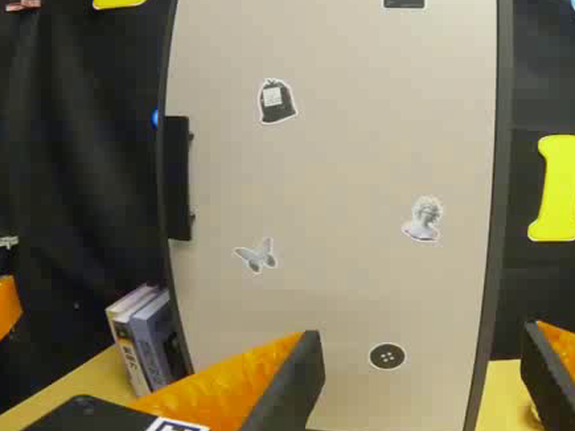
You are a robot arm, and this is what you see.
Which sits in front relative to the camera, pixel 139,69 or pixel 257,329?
pixel 257,329

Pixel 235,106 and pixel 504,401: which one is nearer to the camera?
pixel 235,106

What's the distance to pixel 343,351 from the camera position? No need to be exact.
approx. 42 cm

